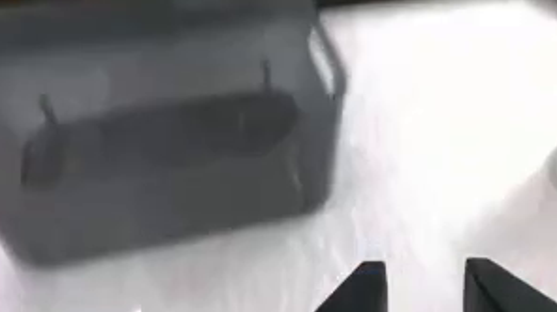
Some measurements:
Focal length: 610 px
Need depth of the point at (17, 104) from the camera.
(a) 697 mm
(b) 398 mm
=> (b)
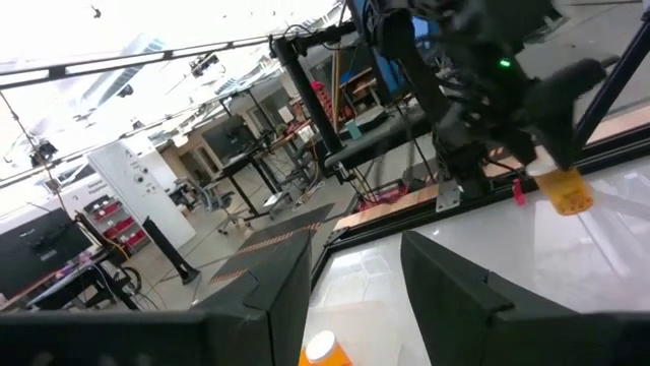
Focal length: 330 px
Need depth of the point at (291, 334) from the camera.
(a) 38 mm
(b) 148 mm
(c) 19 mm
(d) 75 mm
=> (d)
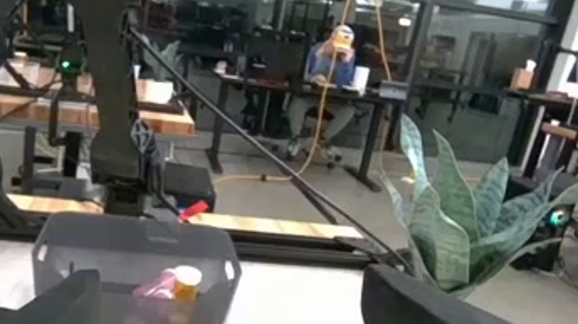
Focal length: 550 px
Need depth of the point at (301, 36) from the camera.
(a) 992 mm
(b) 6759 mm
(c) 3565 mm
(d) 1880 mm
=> (c)
